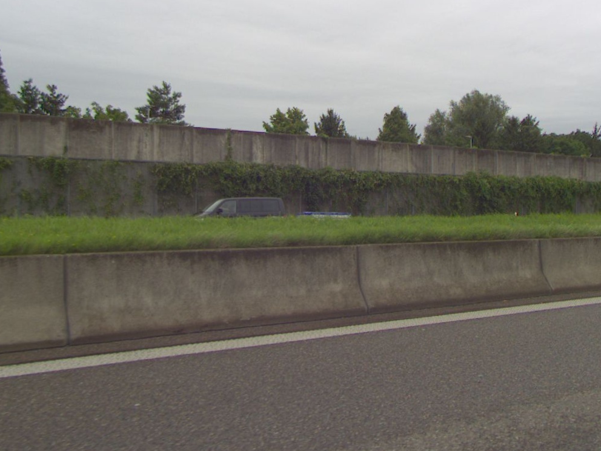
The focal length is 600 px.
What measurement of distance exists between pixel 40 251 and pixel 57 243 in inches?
10.9

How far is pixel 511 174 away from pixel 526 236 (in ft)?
146

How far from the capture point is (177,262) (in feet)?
20.9

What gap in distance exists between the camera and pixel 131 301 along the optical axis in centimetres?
609

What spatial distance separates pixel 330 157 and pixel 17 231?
36.7 m

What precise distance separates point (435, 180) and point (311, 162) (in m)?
11.4

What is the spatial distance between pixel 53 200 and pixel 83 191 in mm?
1672

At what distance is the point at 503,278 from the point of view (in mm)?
8801

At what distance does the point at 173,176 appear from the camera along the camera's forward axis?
3594cm

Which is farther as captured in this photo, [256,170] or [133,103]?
[133,103]

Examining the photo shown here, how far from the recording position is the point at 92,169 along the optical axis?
33.7 meters

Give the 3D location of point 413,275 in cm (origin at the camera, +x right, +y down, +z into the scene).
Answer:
(151, 64, 805)

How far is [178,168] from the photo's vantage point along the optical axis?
35973 mm

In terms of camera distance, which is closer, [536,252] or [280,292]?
[280,292]

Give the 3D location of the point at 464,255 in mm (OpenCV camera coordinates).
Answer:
(2323, 403, 8542)

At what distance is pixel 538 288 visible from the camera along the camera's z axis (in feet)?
29.8

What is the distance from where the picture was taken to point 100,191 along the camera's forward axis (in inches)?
1340

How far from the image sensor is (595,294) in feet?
29.2

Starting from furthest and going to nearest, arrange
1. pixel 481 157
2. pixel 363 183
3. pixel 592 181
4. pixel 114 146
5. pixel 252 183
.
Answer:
pixel 592 181 > pixel 481 157 > pixel 363 183 > pixel 252 183 > pixel 114 146

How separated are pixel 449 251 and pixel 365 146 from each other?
3625 centimetres

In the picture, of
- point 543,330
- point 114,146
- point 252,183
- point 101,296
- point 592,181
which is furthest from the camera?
point 592,181

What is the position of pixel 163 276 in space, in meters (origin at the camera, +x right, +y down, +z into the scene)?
(-1.45, 0.51, 6.29)

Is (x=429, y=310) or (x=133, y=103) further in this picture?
(x=133, y=103)
